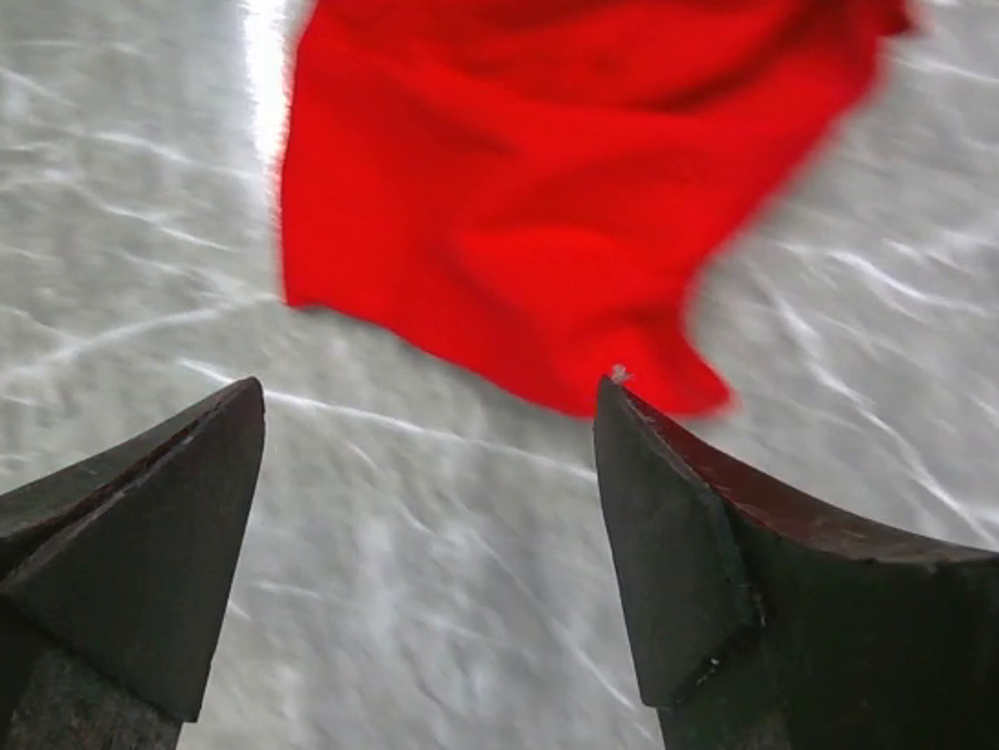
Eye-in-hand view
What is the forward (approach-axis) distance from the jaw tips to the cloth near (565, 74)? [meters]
0.132 meters

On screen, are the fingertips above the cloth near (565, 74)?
no

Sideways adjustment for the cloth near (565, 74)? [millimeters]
42 millimeters right

